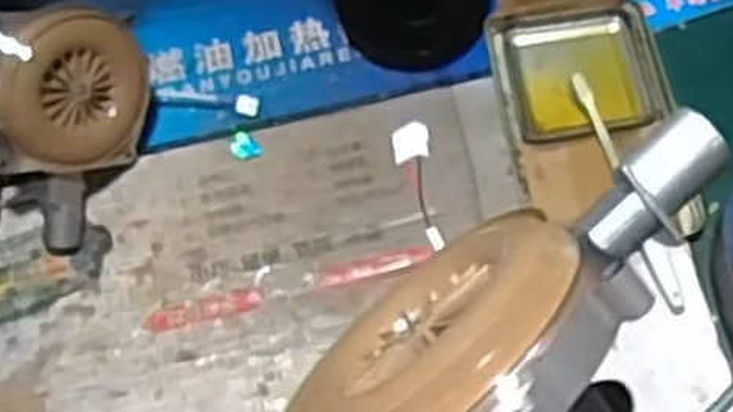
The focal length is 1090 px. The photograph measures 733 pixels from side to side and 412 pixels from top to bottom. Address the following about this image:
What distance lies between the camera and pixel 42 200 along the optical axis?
2.421 feet

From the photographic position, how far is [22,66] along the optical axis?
68.5 cm

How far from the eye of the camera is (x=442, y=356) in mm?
275

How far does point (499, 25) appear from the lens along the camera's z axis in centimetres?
76.8

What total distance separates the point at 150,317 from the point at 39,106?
151mm

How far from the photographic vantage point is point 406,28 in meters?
0.733

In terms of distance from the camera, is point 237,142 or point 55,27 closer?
point 55,27

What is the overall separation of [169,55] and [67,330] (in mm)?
211

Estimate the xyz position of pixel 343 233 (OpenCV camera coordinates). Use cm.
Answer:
(-1.4, 1.7, 73.6)

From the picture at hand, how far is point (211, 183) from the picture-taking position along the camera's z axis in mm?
762

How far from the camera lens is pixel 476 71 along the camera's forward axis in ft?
2.563

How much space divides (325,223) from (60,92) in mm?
187

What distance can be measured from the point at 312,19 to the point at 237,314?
0.228 metres

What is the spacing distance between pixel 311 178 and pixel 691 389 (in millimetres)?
287

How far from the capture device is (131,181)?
768 mm

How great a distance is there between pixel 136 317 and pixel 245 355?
7.8 cm

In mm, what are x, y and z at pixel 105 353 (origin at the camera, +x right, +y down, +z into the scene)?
(-163, 92, 722)

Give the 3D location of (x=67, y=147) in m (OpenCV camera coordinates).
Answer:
(-0.187, -0.038, 0.714)

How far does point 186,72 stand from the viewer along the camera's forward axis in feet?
2.625
